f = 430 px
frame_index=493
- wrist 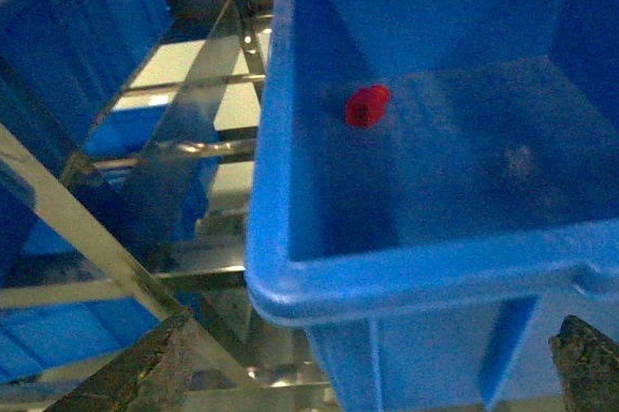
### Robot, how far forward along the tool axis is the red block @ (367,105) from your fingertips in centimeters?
43.6

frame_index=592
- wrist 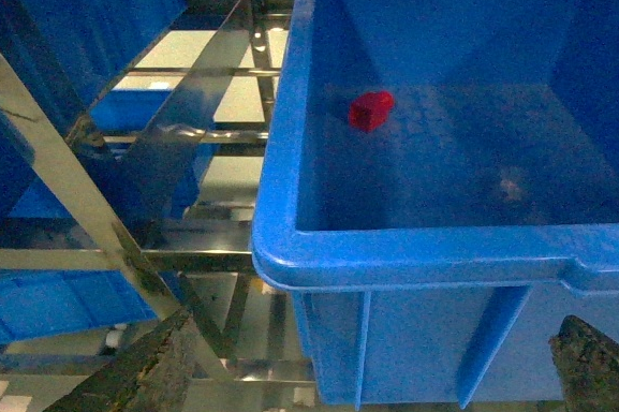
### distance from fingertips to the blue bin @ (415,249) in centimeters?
6.3

